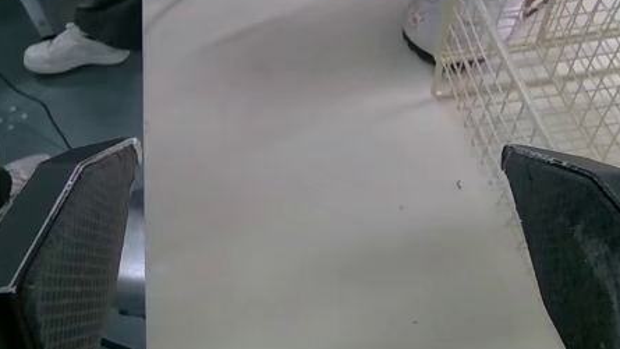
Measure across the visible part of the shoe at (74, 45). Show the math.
True size ≈ 11.1 cm
Edges: (71, 24), (77, 66)
Size in the image = √((77 − 71)² + (66 − 24)²) = 42 px
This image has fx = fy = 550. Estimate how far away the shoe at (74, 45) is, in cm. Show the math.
Distance = focal length × true size ÷ size in the image = 550 × 11.1 ÷ 42 = 145.4 cm
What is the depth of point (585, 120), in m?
0.354
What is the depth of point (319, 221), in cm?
32.5
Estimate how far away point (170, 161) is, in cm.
35.9
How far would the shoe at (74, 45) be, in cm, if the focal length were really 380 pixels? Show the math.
Distance = focal length × true size ÷ size in the image = 380 × 11.1 ÷ 42 = 100.4 cm
